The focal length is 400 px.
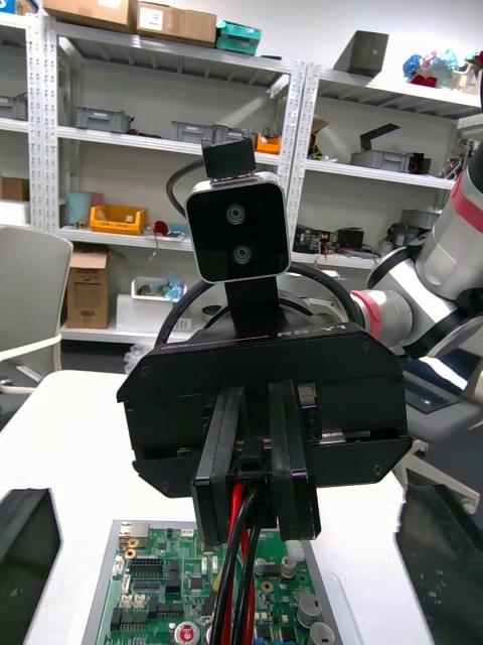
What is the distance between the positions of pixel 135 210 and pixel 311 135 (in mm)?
1273

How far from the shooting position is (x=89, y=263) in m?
2.494

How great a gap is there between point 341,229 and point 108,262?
1764 mm

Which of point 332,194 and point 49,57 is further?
point 332,194

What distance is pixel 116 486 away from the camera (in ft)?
2.054

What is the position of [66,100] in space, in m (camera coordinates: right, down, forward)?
(-1.044, -1.347, 2.384)

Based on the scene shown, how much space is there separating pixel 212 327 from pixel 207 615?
0.244 meters

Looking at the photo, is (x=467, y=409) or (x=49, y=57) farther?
(x=49, y=57)

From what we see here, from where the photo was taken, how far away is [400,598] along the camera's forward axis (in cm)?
50.4

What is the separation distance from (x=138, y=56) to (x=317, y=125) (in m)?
1.184

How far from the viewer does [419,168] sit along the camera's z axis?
268.8 cm

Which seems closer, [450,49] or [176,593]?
[176,593]

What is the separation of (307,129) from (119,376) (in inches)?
81.96

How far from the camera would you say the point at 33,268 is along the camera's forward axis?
51.77 inches

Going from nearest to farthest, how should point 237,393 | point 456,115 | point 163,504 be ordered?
point 237,393 → point 163,504 → point 456,115

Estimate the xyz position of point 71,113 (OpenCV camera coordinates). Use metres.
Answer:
(-1.040, -1.300, 2.448)

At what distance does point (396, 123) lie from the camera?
110.27 inches

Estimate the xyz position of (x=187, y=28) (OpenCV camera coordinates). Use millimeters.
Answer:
(-262, -1517, 2026)

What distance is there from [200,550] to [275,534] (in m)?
0.076

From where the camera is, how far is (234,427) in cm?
13.2

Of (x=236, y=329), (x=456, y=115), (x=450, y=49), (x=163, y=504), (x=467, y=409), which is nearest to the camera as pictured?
(x=236, y=329)

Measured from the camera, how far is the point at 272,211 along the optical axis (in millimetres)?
171

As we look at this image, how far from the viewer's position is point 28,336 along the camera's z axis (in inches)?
49.86
